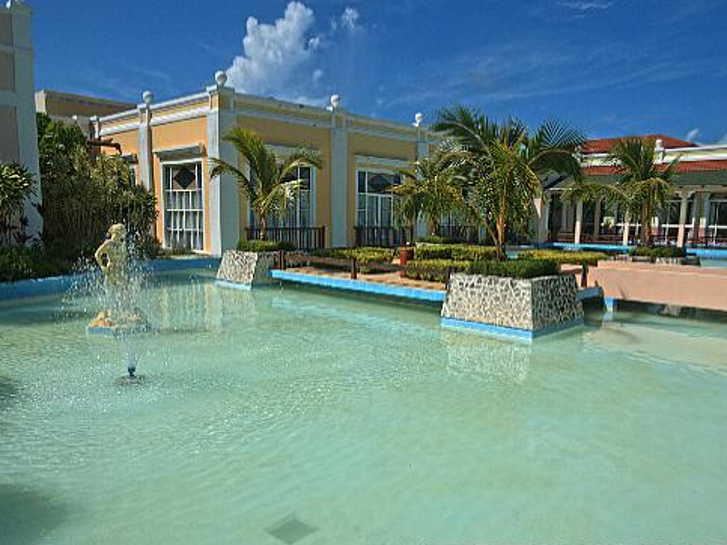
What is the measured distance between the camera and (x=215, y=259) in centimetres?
1906

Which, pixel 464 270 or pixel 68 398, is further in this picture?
pixel 464 270

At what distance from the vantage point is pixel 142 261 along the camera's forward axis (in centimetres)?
1794

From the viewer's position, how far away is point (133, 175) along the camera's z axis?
2149cm

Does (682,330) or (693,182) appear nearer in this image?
(682,330)

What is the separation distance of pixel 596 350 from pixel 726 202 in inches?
957

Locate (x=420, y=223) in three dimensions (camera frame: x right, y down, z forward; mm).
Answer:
(2473, -2098, 24340)

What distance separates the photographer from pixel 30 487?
4297mm

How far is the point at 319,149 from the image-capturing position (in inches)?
833

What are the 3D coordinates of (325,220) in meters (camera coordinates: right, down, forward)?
(-1.43, -1.98, 21.79)

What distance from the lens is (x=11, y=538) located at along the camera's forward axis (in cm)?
365

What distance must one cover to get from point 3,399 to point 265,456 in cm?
335

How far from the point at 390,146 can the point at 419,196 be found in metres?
10.3

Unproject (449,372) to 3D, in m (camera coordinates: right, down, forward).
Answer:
(1.14, 1.33, 7.43)

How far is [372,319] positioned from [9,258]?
8.69 metres

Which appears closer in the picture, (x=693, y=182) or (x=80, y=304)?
(x=80, y=304)

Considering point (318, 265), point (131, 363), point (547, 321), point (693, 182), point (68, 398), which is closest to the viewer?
point (68, 398)

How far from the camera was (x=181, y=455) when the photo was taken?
4811 mm

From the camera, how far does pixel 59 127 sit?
67.2 ft

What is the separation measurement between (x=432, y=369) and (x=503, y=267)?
316cm

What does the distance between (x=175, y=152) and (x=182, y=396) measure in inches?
609

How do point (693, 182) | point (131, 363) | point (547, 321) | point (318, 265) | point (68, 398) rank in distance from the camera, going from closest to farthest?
point (68, 398)
point (131, 363)
point (547, 321)
point (318, 265)
point (693, 182)

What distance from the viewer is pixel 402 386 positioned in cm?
678
